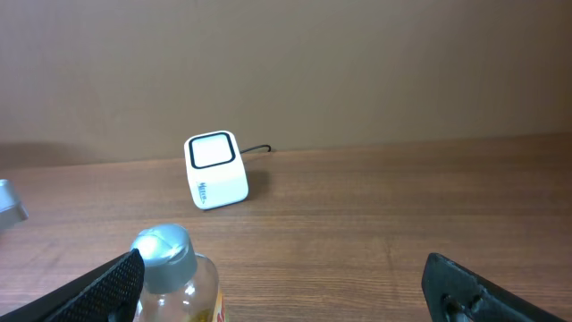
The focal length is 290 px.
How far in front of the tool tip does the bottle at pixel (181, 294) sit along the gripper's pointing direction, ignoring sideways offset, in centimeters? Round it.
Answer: 4 centimeters.
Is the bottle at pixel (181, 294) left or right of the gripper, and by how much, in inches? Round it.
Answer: Left 2 inches.
